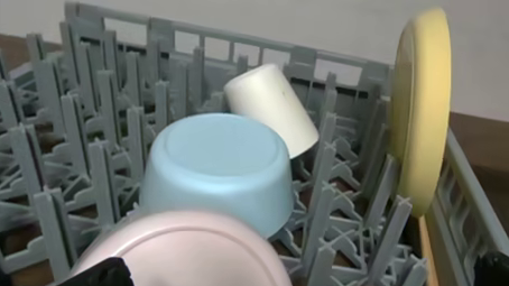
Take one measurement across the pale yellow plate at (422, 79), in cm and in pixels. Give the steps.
Physical size: about 15.4 cm
Edges: (413, 214), (425, 13)
Size in the image = sqrt((425 - 413)^2 + (214 - 13)^2) = 201 px
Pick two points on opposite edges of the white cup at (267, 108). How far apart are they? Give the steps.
Physical size: about 9.2 cm
Edges: (245, 72), (296, 156)
Size in the image = sqrt((296 - 245)^2 + (156 - 72)^2) = 98 px
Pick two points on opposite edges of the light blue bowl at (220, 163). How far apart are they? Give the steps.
Physical size: about 9.9 cm
Edges: (149, 155), (290, 184)
Size in the image = sqrt((290 - 149)^2 + (184 - 155)^2) = 144 px
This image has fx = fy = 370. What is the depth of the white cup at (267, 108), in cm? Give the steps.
Depth = focal length * physical size / size in the image = 370 * 9.2 / 98 = 34.7 cm
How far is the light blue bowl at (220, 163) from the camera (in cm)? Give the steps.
Depth = focal length * physical size / size in the image = 370 * 9.9 / 144 = 25.4 cm
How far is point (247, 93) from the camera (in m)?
0.328
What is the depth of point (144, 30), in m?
0.537
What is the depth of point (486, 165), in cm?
49.0
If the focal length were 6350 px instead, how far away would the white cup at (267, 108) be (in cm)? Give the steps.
Depth = focal length * physical size / size in the image = 6350 * 9.2 / 98 = 596.1 cm
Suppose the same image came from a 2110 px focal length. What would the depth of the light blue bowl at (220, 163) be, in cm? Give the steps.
Depth = focal length * physical size / size in the image = 2110 * 9.9 / 144 = 145.1 cm
